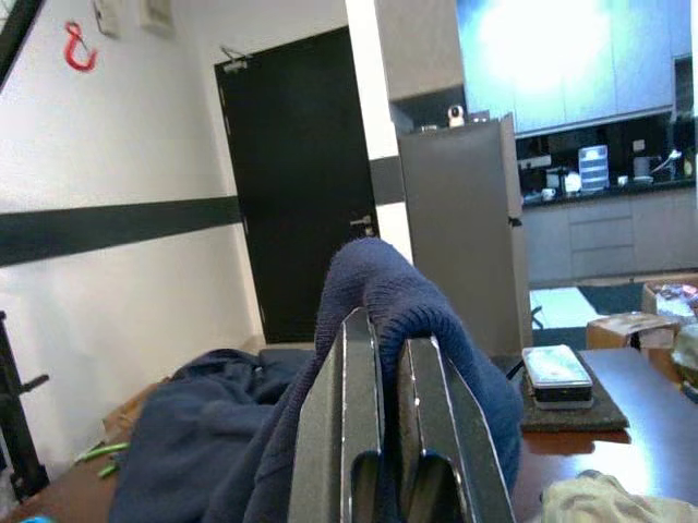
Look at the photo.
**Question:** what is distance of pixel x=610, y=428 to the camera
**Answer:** Approximately 715 mm

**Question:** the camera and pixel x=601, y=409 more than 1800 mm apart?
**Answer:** Nope

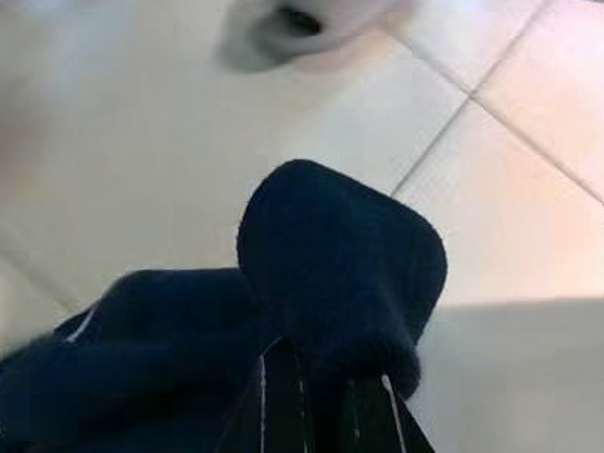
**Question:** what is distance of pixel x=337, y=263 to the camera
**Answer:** Approximately 103 mm

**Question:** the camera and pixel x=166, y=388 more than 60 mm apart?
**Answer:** Yep

